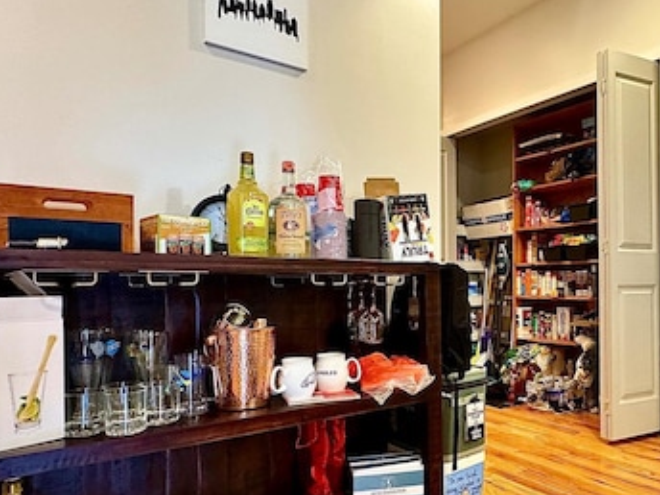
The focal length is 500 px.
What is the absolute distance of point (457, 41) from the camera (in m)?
3.99

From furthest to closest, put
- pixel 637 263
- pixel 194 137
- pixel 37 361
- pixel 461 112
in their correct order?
pixel 461 112, pixel 637 263, pixel 194 137, pixel 37 361

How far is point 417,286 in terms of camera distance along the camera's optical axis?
1605 mm

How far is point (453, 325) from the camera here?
66.1 inches

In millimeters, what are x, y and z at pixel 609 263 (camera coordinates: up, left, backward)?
(-89, -1482, -2421)

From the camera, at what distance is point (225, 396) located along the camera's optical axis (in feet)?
4.34

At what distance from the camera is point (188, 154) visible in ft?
5.38

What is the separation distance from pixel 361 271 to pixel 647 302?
6.47 ft

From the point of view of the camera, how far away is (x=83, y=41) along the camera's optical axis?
1540 mm

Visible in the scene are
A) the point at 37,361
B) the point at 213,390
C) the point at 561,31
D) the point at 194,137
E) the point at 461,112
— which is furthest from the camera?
the point at 461,112

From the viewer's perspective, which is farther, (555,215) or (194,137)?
(555,215)

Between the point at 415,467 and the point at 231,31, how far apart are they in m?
1.51

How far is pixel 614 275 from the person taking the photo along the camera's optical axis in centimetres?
242

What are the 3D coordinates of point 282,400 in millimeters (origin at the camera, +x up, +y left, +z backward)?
(-429, 116, -1391)

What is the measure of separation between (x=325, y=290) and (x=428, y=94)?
96 centimetres

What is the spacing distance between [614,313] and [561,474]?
913mm

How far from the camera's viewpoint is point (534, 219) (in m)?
3.59

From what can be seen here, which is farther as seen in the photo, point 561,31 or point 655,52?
point 561,31

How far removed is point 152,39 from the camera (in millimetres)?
1624

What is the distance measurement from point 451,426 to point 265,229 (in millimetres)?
948

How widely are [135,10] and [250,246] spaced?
79 cm

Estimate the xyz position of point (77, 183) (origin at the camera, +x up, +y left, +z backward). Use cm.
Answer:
(16, 66, -149)

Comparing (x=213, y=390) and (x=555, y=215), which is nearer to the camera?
(x=213, y=390)
